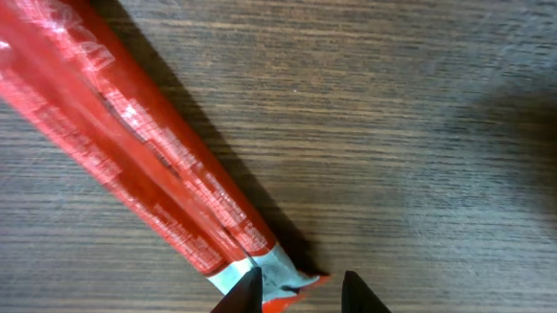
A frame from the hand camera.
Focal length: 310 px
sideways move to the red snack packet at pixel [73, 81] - 5.2 centimeters to the left
